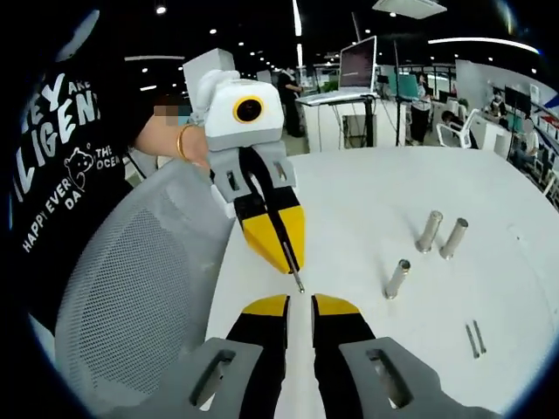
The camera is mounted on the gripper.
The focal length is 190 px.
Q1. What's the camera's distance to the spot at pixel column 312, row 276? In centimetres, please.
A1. roughly 23.2 centimetres

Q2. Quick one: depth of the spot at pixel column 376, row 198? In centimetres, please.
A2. roughly 33.7 centimetres

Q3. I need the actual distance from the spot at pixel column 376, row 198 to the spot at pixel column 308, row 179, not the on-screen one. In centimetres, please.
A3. roughly 16.7 centimetres

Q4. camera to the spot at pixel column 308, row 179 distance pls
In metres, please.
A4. roughly 0.436 metres

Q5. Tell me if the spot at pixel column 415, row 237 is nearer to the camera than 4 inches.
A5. nope

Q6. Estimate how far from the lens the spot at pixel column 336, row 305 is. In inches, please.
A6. roughly 3.5 inches

